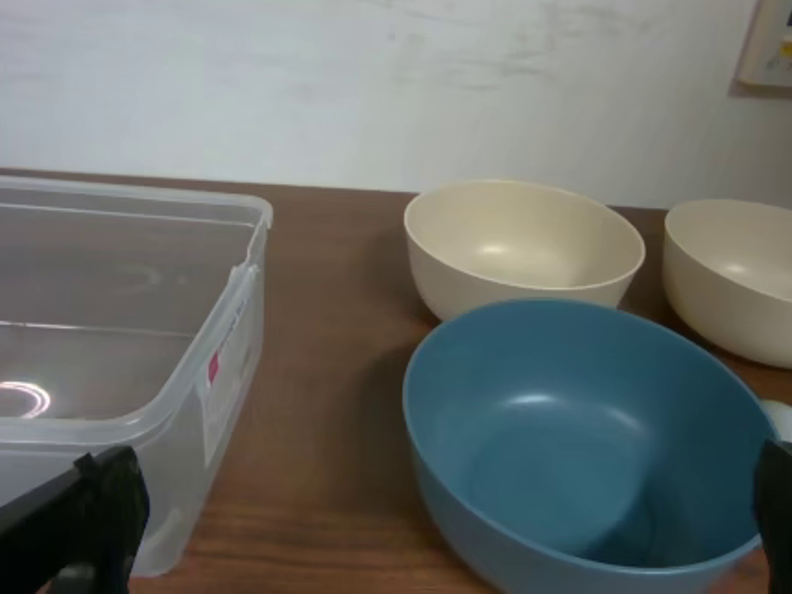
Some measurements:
**Question:** Against the blue bowl near column 589, row 428, is the container near column 56, row 297 down or up in the picture?
**Answer:** up

**Question:** Seen in this image, does the gripper lie right or left of the container near column 56, row 297?
**Answer:** right

**Question:** Which way must the blue bowl near column 589, row 428 move, left or right in the image, to line up with the gripper?
**Answer:** left

**Question:** Is 33 cm of forward travel enough to carry the fingertips beyond the point where they line up with the container near column 56, row 297? (yes/no)
**Answer:** yes

